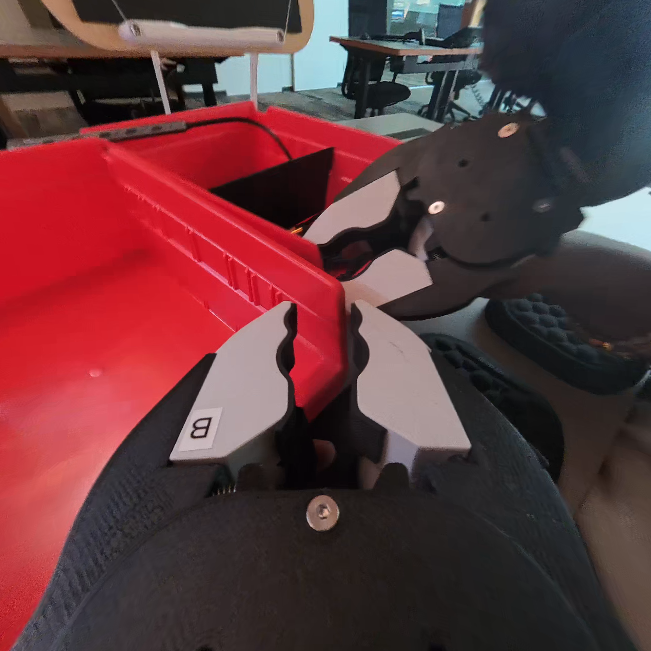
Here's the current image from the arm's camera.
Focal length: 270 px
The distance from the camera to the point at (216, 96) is 3833 millimeters.
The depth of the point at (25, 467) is 159 millimeters.
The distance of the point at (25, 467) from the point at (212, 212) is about 185 millimeters.
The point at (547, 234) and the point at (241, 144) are 378 millimeters apart.
